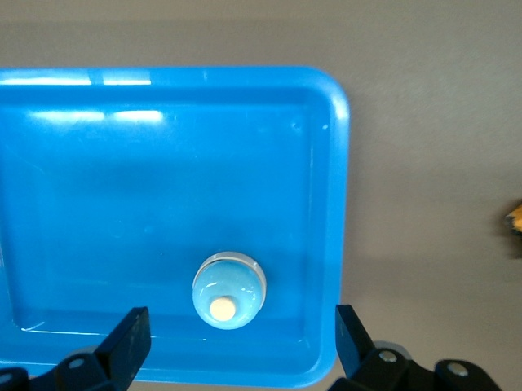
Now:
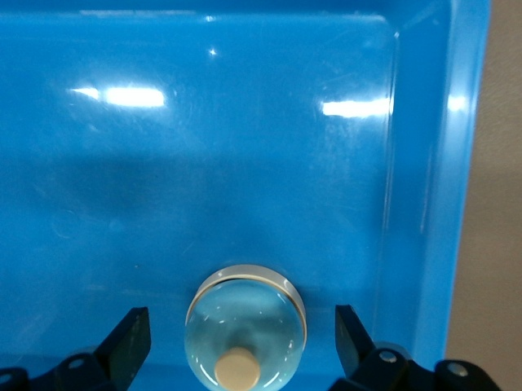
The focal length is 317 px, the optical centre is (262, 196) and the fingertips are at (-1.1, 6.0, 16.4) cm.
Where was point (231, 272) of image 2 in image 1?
[221, 255]
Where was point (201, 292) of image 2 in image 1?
[203, 267]
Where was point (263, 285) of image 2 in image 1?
[239, 263]
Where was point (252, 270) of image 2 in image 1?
[234, 255]
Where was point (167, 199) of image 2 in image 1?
[181, 198]
